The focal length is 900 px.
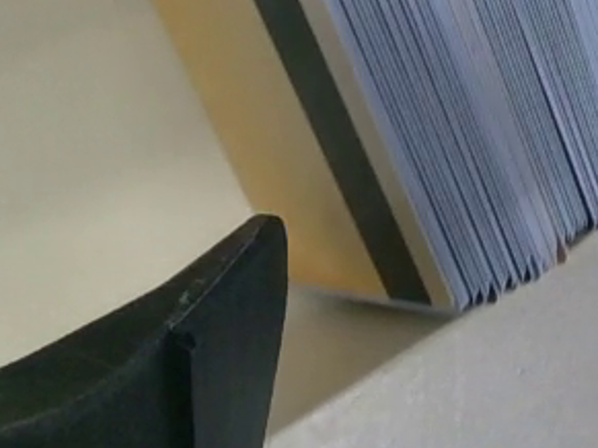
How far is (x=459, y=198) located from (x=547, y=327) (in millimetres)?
94

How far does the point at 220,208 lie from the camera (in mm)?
203

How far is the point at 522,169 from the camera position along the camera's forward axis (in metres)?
0.156

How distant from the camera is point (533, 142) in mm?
156

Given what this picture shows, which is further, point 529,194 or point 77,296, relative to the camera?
point 77,296

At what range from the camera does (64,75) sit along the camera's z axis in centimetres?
18.8

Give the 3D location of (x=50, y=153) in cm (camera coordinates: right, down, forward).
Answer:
(-4.9, -1.5, 19.1)

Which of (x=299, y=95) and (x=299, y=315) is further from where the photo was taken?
(x=299, y=315)

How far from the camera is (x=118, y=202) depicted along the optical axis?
0.646 ft

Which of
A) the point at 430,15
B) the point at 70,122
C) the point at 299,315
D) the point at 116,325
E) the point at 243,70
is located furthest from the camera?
the point at 299,315

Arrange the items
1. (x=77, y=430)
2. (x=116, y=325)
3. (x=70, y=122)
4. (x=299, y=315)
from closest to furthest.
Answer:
(x=77, y=430)
(x=116, y=325)
(x=70, y=122)
(x=299, y=315)

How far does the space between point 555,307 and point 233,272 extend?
0.140 meters

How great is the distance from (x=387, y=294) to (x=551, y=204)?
0.035 meters

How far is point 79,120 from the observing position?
0.191 meters

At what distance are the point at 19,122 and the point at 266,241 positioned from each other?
7.6cm

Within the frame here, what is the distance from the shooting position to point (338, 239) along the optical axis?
0.170 meters

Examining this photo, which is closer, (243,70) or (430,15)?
(430,15)

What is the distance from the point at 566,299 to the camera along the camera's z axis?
0.769 feet

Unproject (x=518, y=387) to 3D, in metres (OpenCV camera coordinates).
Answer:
(0.059, 0.044, 0.236)

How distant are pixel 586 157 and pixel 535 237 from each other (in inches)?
0.70

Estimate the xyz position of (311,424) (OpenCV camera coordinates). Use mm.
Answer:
(4, 48, 222)

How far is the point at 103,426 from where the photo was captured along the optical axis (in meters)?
0.077

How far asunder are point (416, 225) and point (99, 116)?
75 millimetres
